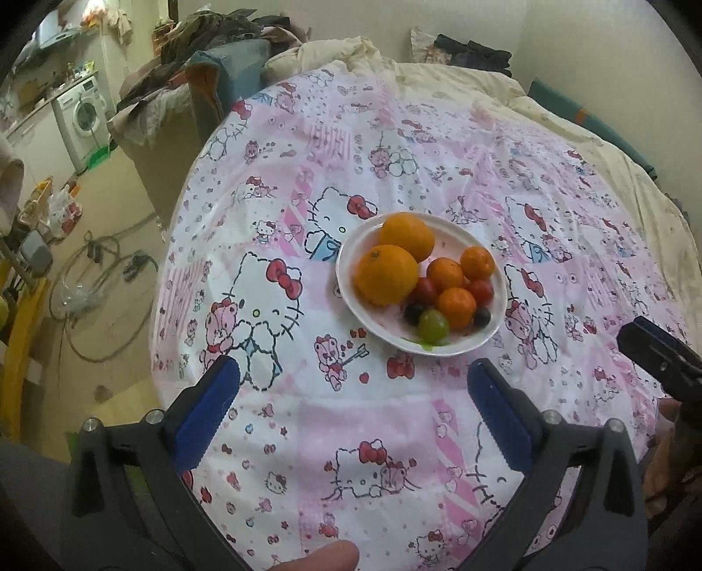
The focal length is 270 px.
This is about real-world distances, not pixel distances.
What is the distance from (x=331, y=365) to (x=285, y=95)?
49.3cm

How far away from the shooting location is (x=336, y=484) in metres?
0.167

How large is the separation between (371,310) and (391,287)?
0.034m

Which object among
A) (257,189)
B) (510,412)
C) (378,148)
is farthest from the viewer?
(378,148)

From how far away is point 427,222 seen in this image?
1.129 ft

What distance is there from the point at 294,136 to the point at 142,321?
0.787 m

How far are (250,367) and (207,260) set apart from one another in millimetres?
142

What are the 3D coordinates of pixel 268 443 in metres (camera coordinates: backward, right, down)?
(-0.176, -0.065, 0.126)

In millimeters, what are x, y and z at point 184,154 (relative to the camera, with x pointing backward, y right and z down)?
(-577, -459, -349)

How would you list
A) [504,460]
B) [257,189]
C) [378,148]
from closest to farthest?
1. [504,460]
2. [257,189]
3. [378,148]

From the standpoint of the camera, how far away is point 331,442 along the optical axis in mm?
188

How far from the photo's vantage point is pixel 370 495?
6.54 inches

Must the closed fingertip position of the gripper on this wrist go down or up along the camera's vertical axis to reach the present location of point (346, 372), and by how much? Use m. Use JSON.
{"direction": "down", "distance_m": 0.046}

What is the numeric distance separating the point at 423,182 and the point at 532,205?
22.3 centimetres

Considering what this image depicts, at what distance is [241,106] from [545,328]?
57.5 centimetres

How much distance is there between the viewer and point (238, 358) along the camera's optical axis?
0.692 feet

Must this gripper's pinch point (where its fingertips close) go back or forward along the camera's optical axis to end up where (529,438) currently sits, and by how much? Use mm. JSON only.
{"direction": "back", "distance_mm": 75}

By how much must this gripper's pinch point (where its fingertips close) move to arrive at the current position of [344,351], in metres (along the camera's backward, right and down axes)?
(-0.114, -0.007, 0.029)

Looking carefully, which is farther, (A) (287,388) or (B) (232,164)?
(B) (232,164)

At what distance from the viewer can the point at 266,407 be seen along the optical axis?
0.195 meters

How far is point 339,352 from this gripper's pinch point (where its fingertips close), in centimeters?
11.7

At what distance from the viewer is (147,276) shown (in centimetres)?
80.7

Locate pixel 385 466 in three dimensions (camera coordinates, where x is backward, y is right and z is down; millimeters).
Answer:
(-183, 27, 151)

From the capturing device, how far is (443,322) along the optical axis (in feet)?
0.820

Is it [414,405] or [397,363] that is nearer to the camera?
[414,405]

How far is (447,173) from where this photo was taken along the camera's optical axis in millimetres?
438

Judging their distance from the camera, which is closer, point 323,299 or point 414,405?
point 414,405
